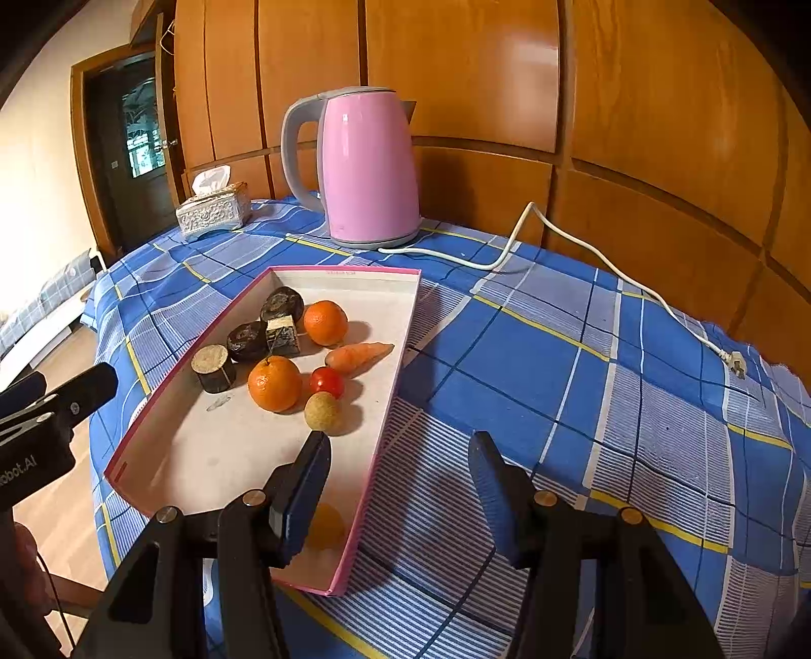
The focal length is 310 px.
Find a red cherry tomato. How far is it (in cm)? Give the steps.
Pixel: (327, 381)
Edges: (310, 378), (344, 385)
Span in pixels = √((344 - 310)² + (385 - 378)²) = 35 px
Actual span ≈ 2.5 cm
Distance = focal length × actual span / span in pixels = 310 × 2.5 / 35 = 22.1 cm
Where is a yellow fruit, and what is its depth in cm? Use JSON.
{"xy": [324, 524], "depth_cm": 14.6}
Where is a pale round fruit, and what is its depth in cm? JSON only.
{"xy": [322, 411], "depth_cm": 18.6}
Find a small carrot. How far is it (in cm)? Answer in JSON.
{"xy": [360, 354], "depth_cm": 23.8}
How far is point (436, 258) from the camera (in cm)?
39.3
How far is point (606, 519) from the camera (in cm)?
6.5
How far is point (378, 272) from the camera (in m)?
0.321
